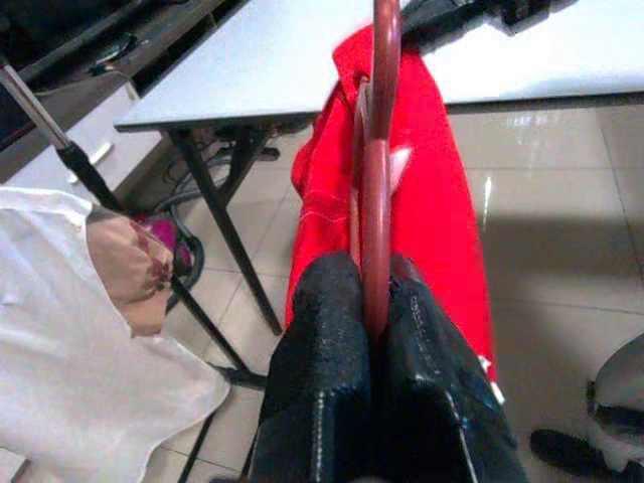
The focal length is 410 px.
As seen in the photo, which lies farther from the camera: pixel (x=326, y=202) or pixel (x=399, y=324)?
Pixel (x=326, y=202) is further away.
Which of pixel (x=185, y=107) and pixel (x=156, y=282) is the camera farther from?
Pixel (x=185, y=107), by depth.
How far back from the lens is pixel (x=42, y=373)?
Depth: 53.9 cm.
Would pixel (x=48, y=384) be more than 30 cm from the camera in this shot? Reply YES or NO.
YES
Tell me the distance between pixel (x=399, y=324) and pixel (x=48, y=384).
approx 64.5 cm
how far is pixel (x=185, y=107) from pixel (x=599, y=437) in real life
Straight line: 80.6 cm.
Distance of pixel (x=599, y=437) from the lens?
Maybe 61.6 cm.
